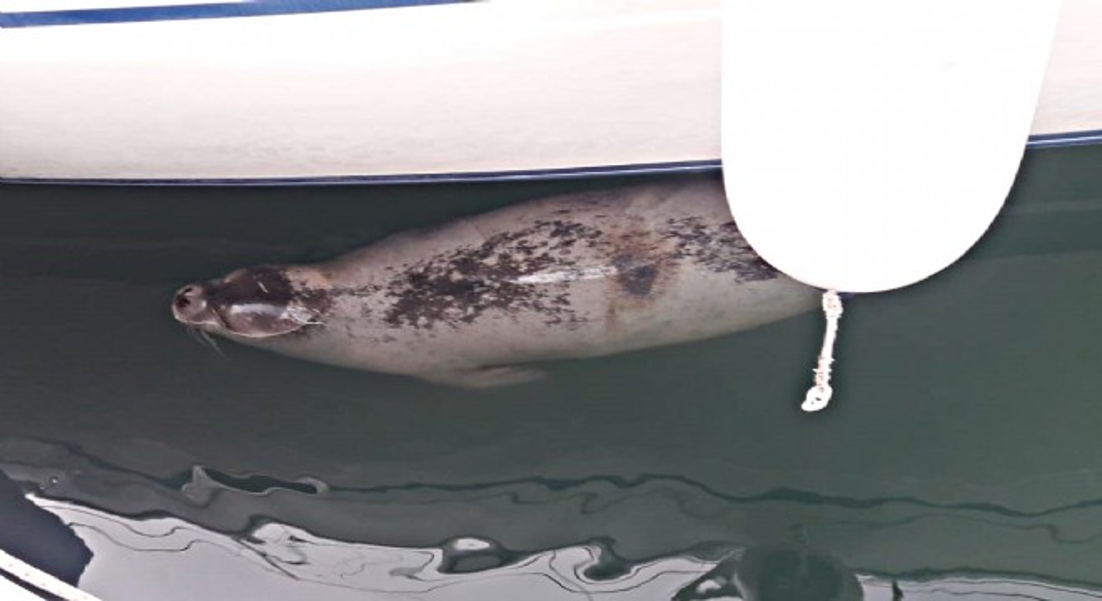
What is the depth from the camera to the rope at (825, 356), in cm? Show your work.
Edges: (837, 293), (814, 412)
Actual span parallel to the image plane ≈ 29.8 cm
Span in pixels = √((837 - 814)² + (412 - 293)²) = 121 px
Focal length ≈ 1040 px
Depth = focal length · actual span / span in pixels = 1040 · 29.8 / 121 = 256.1 cm
